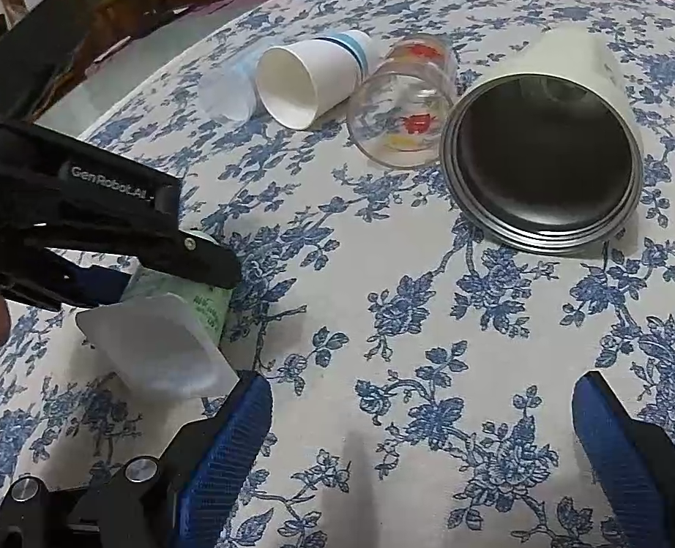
**Can you tell how far point x=543, y=451 is from the camera? Give it in cm. Roughly is fine. Tell me briefly.**
From where the picture was taken, point x=543, y=451 is about 14 centimetres away.

**Point x=228, y=443: less than 4 centimetres from camera?**
nope

**Estimate depth: point x=421, y=43. Give it in cm. Roughly is fine. Tell me briefly.**
Point x=421, y=43 has a depth from the camera of 27 centimetres.

